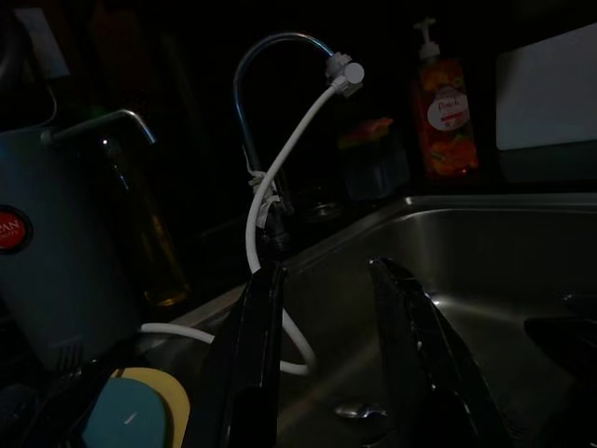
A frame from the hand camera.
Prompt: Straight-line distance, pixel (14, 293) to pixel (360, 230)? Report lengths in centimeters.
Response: The direct distance between pixel (14, 293) and pixel (360, 230) works out to 48.4 centimeters.

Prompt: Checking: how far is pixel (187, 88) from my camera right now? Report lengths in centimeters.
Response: The z-distance from the camera to pixel (187, 88) is 58.4 centimeters.

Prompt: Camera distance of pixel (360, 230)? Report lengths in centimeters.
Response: Pixel (360, 230) is at a depth of 65.5 centimeters.

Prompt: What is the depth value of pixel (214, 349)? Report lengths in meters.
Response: From where the picture was taken, pixel (214, 349) is about 0.074 meters away.

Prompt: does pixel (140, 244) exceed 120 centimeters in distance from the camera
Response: No

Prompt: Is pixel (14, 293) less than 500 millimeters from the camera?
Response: Yes

